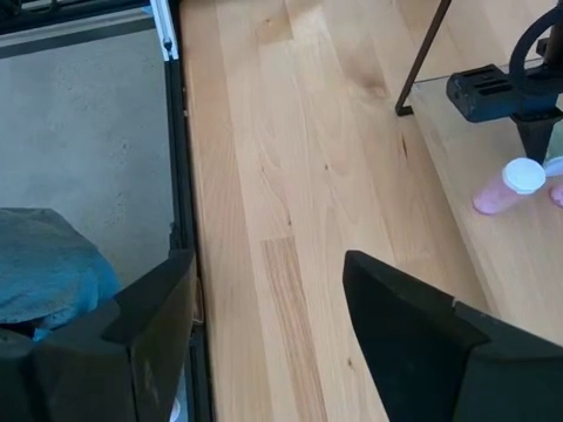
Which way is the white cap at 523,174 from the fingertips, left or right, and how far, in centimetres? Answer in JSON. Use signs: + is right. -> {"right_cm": 20.4}
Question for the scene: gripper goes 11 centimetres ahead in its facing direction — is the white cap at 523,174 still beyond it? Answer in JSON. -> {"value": true}
